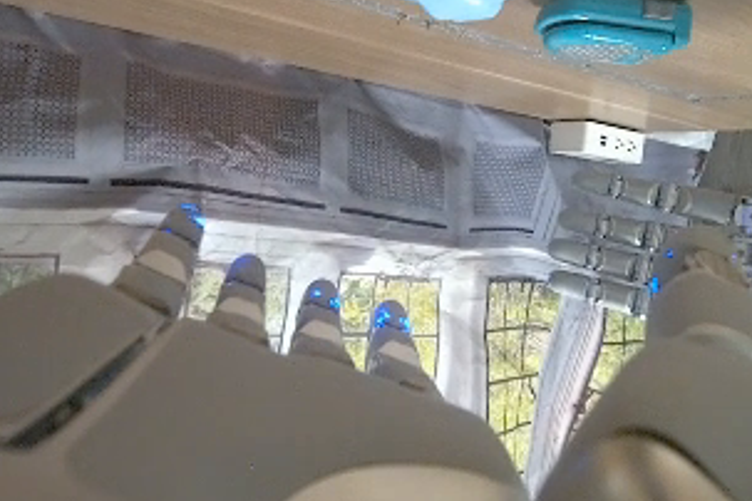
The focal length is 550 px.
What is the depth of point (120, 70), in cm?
54.5
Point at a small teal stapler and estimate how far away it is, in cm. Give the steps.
Pixel: (616, 18)
Opposite edges: (540, 16), (690, 34)
Size in pixels = sqrt((690 - 540)**2 + (34 - 16)**2) = 151 px
Physical size ~ 9.0 cm
Distance from the camera = focal length * physical size / size in pixels = 550 * 9.0 / 151 = 32.8 cm
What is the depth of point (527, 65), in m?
0.539
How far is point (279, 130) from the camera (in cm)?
61.5
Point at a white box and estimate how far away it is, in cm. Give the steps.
Pixel: (609, 142)
Opposite edges: (550, 136), (644, 147)
Size in pixels = sqrt((644 - 550)**2 + (147 - 136)**2) = 95 px
Physical size ~ 15.4 cm
Distance from the camera = focal length * physical size / size in pixels = 550 * 15.4 / 95 = 89.2 cm
